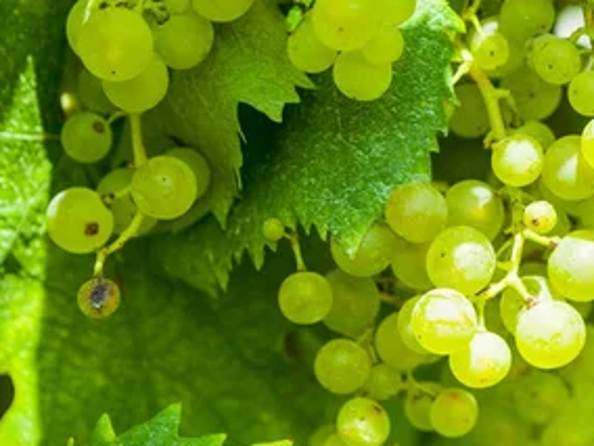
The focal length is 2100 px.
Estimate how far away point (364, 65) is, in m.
0.360
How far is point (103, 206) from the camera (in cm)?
37.2
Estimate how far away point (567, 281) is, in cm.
35.6
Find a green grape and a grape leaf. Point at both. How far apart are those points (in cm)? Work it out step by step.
Green grape: pixel (116, 42), depth ≈ 35.1 cm
Grape leaf: pixel (341, 135), depth ≈ 36.6 cm
Gap in the image plane ≈ 3.9 cm
Depth gap = 36.6 − 35.1 = 1.5 cm
Total distance = √(gap in the image plane² + depth gap²) = √(3.9² + 1.5²) = 4.2 cm
